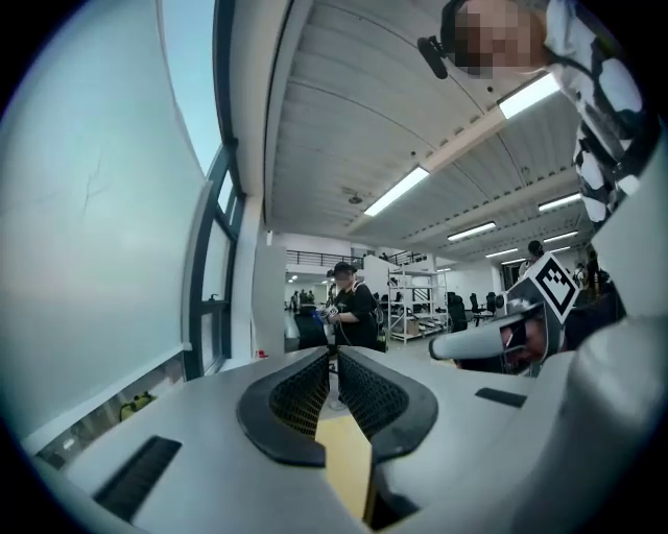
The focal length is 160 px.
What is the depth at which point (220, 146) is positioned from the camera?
1015 millimetres

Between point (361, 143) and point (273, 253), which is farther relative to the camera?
point (273, 253)

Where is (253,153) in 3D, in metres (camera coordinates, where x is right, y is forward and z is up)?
(-0.825, 1.320, 1.224)

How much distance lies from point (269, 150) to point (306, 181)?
82.8 cm

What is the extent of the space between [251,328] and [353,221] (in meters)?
2.878

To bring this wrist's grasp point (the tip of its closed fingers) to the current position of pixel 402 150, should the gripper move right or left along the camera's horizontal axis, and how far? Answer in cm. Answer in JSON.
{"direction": "right", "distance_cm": 82.7}

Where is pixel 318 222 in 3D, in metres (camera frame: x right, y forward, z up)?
(-0.311, 3.506, 1.108)

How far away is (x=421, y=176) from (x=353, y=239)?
97.03 inches

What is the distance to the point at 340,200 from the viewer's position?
2672 millimetres

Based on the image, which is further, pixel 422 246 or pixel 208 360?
pixel 422 246

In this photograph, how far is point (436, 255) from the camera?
14.801ft

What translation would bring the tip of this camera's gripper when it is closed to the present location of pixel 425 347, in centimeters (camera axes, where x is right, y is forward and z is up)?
(199.2, 281.8, -160.6)

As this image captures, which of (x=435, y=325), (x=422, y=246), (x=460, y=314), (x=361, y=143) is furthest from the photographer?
(x=422, y=246)

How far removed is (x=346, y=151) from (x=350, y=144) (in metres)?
0.115

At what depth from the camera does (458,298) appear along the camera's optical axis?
2.610 metres

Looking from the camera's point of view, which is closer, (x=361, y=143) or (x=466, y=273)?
(x=361, y=143)

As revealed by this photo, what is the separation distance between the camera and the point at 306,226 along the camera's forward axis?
3.441 m

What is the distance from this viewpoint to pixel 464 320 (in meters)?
2.324

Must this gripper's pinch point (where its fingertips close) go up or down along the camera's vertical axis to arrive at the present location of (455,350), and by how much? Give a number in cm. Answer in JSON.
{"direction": "down", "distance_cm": 2.6}

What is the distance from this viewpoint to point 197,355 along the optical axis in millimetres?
794

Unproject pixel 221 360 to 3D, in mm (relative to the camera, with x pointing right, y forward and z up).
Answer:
(-1226, 1404, -992)

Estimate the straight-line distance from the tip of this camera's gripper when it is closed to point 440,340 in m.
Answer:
0.110

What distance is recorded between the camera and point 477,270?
4.210 m

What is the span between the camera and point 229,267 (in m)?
1.699

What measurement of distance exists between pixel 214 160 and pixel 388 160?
191.3cm

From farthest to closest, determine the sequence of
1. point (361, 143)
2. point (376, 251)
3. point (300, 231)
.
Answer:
1. point (376, 251)
2. point (300, 231)
3. point (361, 143)

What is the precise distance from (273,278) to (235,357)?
1.087m
